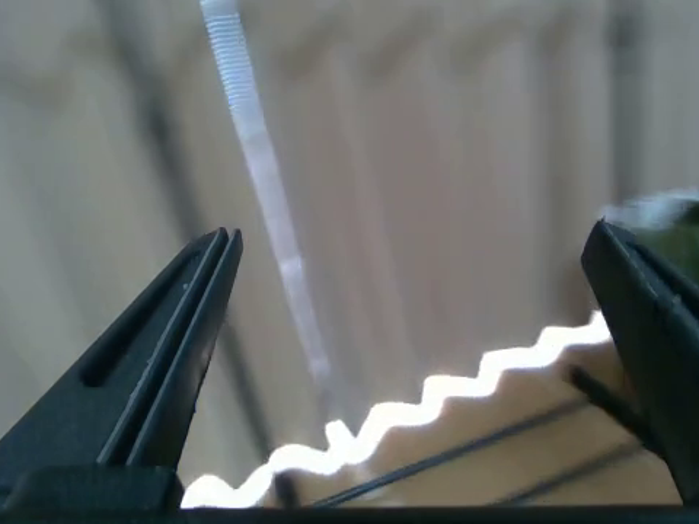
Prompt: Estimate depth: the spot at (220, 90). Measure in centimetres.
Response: The spot at (220, 90) sits about 80.2 centimetres away.

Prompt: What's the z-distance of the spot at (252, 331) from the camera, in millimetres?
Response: 1009 millimetres.

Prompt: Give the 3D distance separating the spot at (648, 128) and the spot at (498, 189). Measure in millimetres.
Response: Roughly 437 millimetres in a straight line.

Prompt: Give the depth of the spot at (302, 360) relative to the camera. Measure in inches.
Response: The camera is 39.8 inches from the spot at (302, 360).

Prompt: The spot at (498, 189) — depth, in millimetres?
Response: It's roughly 1041 millimetres from the lens.

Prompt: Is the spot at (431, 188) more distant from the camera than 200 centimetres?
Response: nope

